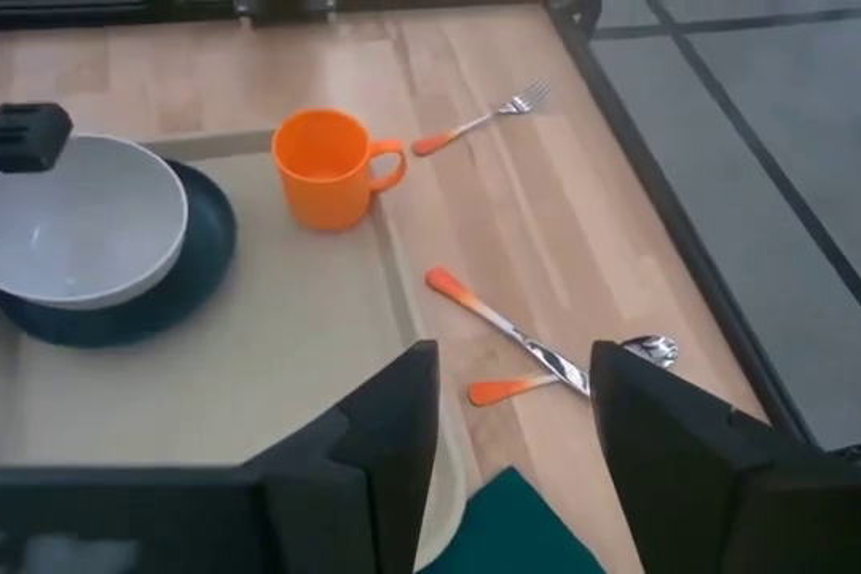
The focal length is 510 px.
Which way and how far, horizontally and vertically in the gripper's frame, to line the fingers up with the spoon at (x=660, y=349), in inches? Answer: The in-plane displacement from the gripper axis to the spoon at (x=660, y=349) amounts to 7.3 inches to the right and 7.2 inches down.
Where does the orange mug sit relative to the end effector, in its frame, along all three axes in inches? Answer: That's 5.8 inches to the left, 0.1 inches up and 16.7 inches forward.
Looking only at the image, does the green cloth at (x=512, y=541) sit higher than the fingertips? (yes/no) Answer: No.
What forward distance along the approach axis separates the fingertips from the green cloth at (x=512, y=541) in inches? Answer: 8.5 inches along the approach axis.
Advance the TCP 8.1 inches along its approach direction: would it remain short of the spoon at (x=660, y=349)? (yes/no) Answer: Yes.
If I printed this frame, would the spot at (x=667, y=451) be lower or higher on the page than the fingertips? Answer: The spot at (x=667, y=451) is lower in the frame.
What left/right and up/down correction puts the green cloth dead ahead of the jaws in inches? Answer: Shift 1.1 inches to the right and 11.1 inches down.
